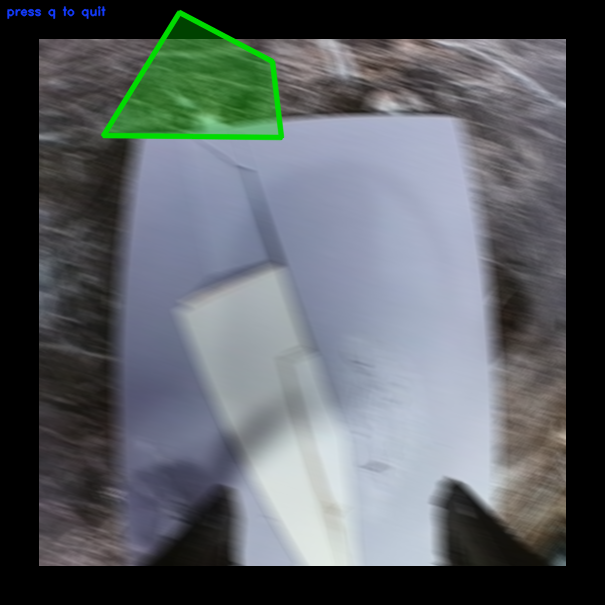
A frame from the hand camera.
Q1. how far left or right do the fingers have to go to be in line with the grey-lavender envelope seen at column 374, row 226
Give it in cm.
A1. I'd say 1.2 centimeters right.

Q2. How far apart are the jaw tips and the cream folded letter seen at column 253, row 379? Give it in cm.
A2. Around 4.6 centimeters to the cream folded letter seen at column 253, row 379.

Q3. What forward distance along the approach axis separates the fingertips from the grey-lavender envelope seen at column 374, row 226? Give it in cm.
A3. Approximately 6.7 centimeters.

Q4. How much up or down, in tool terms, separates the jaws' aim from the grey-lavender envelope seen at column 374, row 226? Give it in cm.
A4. That's 5.9 centimeters up, gripper frame.

